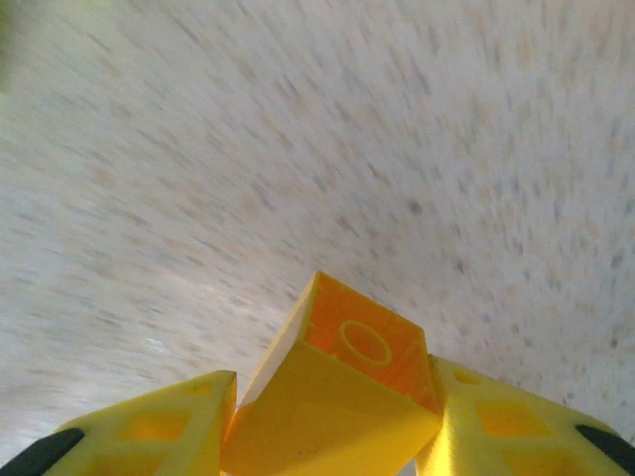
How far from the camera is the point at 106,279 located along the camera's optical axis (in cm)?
14.8

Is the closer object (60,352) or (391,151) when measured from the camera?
(391,151)

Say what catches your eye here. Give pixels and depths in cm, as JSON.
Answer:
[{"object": "yellow-orange brick", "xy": [356, 347], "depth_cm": 8.8}]

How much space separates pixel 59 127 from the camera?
137 millimetres

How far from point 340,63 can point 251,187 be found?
0.048 m

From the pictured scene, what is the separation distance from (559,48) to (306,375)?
0.110 metres

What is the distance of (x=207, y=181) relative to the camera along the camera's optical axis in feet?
0.434

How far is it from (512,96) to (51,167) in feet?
0.518

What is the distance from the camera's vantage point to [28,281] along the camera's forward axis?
0.154 meters

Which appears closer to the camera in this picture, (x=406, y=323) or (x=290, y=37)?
(x=406, y=323)

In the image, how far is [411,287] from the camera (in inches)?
5.08

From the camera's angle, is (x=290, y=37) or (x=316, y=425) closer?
(x=316, y=425)

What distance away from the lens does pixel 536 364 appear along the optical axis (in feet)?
0.420

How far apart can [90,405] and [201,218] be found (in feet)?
0.326

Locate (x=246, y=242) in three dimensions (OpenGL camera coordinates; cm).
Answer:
(-2.5, 0.0, -13.5)

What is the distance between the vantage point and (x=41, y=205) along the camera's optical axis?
0.145 meters

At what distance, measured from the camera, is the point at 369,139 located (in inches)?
4.75

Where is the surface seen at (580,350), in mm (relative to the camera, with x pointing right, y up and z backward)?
(85, -35, -124)
